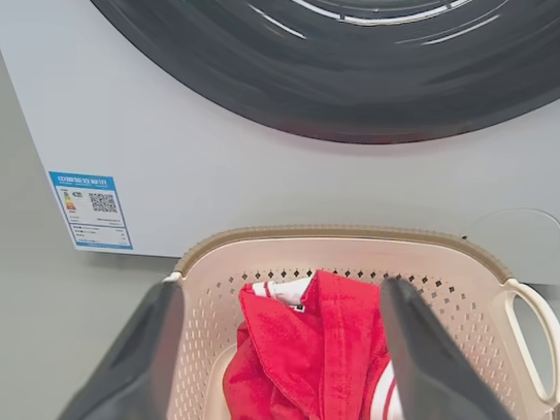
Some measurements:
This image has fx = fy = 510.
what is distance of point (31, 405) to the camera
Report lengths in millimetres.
426 millimetres
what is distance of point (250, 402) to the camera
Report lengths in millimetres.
395 millimetres
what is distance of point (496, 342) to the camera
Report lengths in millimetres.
399 millimetres
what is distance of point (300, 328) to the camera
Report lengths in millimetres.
396 millimetres
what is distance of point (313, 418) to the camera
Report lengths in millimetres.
356 millimetres
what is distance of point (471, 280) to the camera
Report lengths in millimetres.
415 millimetres
